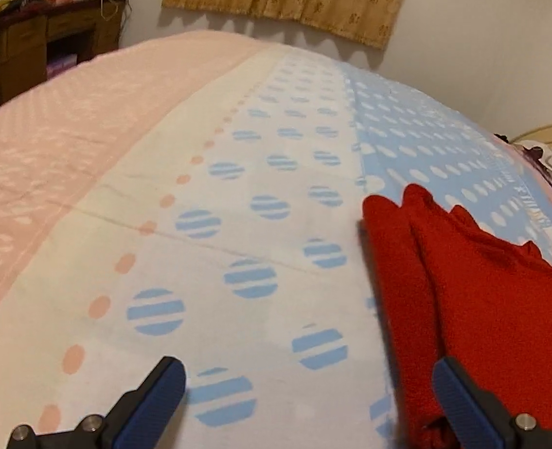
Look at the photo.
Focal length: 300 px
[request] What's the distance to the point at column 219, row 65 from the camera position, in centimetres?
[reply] 53.1 centimetres
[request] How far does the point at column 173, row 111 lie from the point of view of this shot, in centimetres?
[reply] 32.1 centimetres
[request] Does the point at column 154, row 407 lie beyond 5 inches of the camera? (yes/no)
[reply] no
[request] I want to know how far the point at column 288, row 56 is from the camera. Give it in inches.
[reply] 30.3 inches
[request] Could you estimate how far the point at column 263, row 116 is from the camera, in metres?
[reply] 0.366 metres
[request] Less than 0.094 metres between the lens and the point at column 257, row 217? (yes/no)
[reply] no
